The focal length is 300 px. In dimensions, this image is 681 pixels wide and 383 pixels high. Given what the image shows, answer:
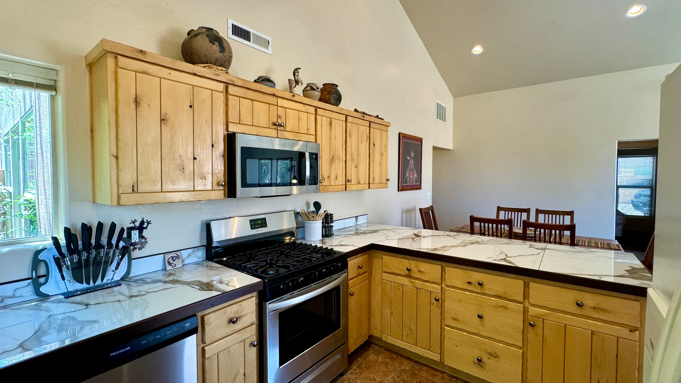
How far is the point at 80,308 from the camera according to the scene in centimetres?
133

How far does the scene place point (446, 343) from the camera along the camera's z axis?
2.24 metres

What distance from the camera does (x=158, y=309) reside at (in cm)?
131

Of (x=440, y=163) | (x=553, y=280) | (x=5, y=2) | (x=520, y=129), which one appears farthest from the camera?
(x=440, y=163)

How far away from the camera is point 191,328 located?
1355 mm

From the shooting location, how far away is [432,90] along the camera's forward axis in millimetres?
5047

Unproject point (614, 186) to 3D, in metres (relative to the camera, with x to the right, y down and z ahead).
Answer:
(4.09, -0.08, 4.42)

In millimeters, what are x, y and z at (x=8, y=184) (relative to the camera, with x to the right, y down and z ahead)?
(-1599, -35, 1434)

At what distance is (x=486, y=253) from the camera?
220 centimetres

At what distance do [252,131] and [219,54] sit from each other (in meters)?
0.49

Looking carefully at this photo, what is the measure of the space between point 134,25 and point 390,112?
2947 mm

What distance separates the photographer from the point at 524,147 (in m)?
5.10

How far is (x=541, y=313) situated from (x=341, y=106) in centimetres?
247

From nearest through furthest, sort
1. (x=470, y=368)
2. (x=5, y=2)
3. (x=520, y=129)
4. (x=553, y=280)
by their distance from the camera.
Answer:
(x=5, y=2)
(x=553, y=280)
(x=470, y=368)
(x=520, y=129)

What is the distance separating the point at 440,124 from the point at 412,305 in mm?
3823

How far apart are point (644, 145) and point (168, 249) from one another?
6294mm

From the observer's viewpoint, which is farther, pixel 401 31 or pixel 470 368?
pixel 401 31

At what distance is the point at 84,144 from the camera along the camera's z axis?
5.16 ft

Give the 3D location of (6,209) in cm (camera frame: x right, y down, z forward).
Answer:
(-160, 8, 143)

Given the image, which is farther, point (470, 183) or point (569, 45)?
point (470, 183)

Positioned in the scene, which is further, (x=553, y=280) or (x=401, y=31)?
(x=401, y=31)

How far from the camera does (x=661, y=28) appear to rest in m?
3.48

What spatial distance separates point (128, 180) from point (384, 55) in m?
3.35
